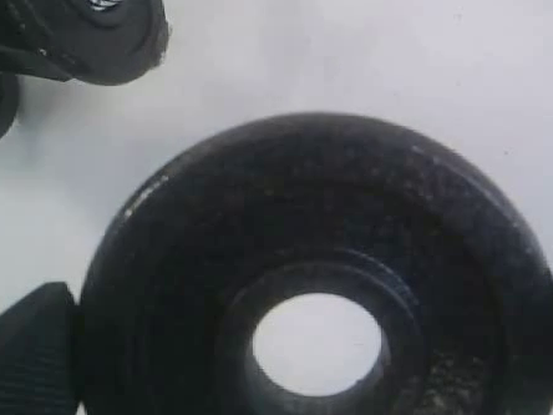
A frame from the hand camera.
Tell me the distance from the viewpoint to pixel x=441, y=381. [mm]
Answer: 103
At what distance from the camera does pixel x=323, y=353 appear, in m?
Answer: 0.335
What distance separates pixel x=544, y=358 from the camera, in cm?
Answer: 10.1
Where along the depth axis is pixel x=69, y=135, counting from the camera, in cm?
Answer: 40.4
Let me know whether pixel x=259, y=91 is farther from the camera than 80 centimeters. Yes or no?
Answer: No
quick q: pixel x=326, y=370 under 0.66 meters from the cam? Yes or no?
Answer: Yes
